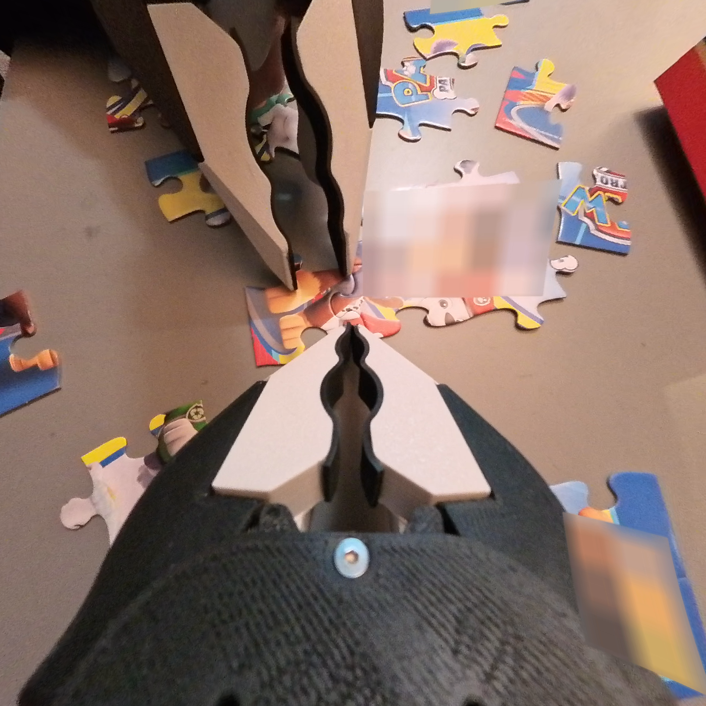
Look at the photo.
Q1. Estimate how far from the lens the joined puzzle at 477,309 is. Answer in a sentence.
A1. In camera coordinates, the joined puzzle at 477,309 has a depth of 16.4 centimetres.

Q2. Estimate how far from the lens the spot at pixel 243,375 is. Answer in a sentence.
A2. In camera coordinates, the spot at pixel 243,375 has a depth of 15.0 centimetres.

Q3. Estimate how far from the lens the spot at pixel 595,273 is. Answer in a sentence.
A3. In camera coordinates, the spot at pixel 595,273 has a depth of 17.4 centimetres.

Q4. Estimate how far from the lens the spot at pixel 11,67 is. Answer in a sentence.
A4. In camera coordinates, the spot at pixel 11,67 has a depth of 18.4 centimetres.

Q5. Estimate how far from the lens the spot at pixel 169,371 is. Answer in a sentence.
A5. In camera coordinates, the spot at pixel 169,371 has a depth of 14.8 centimetres.

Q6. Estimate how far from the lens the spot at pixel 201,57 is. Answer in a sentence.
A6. In camera coordinates, the spot at pixel 201,57 has a depth of 9.8 centimetres.

